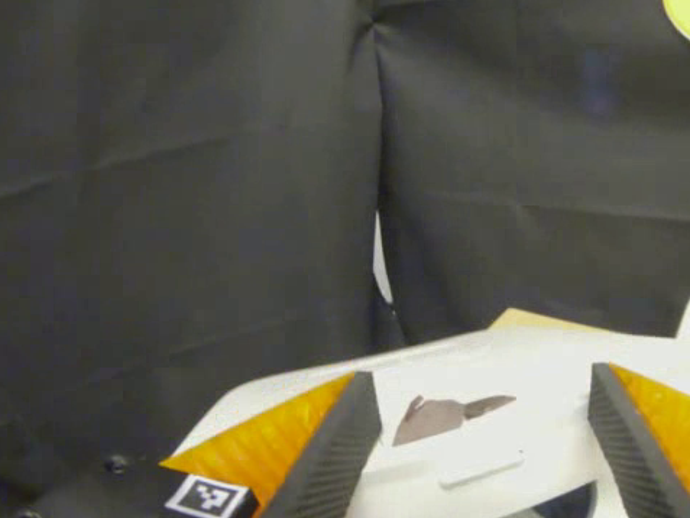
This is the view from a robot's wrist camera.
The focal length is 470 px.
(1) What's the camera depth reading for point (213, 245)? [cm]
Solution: 80.4
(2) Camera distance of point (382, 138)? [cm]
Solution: 89.8
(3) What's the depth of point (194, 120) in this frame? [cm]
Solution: 71.0
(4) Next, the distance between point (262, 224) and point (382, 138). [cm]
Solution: 31.1
